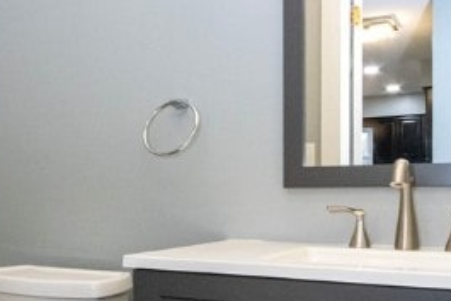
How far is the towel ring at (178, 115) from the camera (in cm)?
173.2
